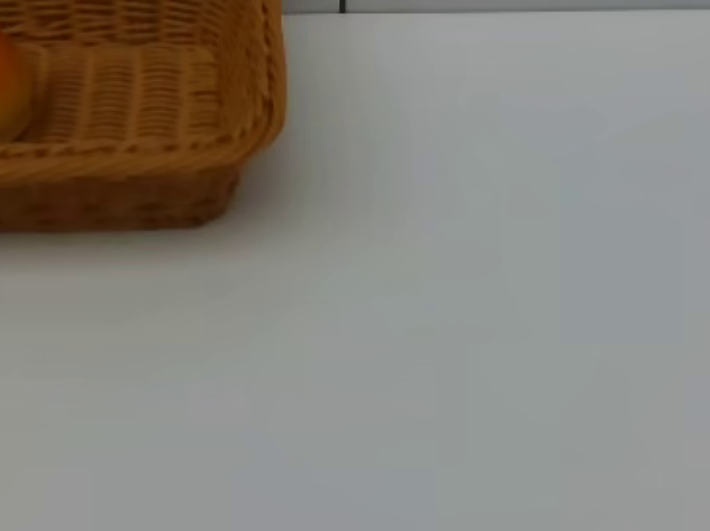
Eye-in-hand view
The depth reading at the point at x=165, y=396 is 18.7 inches.
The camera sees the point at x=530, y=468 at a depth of 17.8 inches.
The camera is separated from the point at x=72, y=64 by 24.7 inches.
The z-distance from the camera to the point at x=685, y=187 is 22.7 inches.
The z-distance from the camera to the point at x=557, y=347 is 19.7 inches.
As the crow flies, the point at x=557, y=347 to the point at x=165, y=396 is 6.5 inches.
